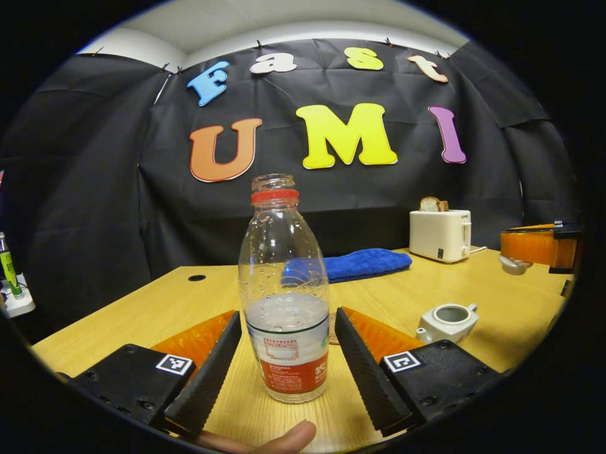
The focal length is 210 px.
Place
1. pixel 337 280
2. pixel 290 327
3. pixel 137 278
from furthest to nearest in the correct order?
pixel 137 278
pixel 337 280
pixel 290 327

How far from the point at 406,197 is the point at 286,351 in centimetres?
63.5

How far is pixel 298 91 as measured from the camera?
1.927 feet

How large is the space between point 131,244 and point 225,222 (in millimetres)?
376

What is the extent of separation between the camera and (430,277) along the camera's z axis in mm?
362

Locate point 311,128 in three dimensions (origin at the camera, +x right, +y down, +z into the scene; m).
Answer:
(0.033, -0.369, 0.592)

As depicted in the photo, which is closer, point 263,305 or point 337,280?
point 263,305

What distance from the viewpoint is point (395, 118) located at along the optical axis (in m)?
0.571

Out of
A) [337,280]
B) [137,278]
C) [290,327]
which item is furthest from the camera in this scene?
[137,278]

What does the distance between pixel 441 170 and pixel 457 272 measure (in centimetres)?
43.9

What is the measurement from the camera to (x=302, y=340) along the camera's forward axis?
100mm

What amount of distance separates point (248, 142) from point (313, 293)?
25.53 inches

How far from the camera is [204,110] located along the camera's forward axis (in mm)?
601

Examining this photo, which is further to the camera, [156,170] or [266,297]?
[156,170]

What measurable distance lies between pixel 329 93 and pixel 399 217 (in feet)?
1.856

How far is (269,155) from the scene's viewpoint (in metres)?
0.606

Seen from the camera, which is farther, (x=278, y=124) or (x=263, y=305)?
(x=278, y=124)

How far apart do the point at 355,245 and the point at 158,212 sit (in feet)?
2.341

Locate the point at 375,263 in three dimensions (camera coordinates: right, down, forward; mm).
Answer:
(171, 96, 444)

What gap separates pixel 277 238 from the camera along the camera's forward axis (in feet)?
0.358

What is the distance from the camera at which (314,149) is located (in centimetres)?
59.6

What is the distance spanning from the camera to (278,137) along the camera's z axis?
0.605 m

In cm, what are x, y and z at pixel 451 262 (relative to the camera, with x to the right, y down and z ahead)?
(39.3, 10.3, 41.4)
